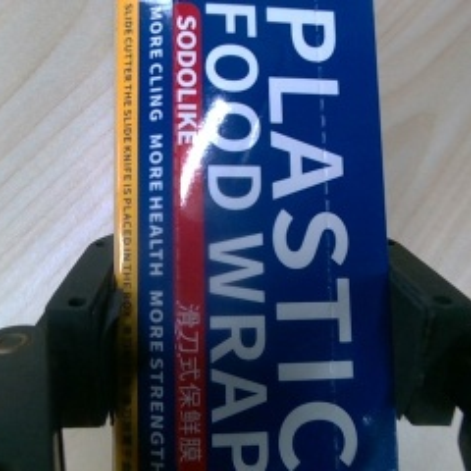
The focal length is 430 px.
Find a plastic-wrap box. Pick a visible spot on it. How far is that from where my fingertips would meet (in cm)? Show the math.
Where the fingertips would meet: at (239, 260), depth ≈ 11.2 cm
Plastic-wrap box: at (254, 244), depth ≈ 8.1 cm
Forward = object depth − fingertip depth = 8.1 − 11.2 = -3.1 cm
Right of the fingertips ≈ 0.0 cm
Down from the fingertips ≈ -0.5 cm
Total distance = √(forward² + right² + down²) = √((-3.1)² + 0.0² + (-0.5)²) = 3.1 cm
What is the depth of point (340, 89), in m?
0.084
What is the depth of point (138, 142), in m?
0.084
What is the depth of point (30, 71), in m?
0.141
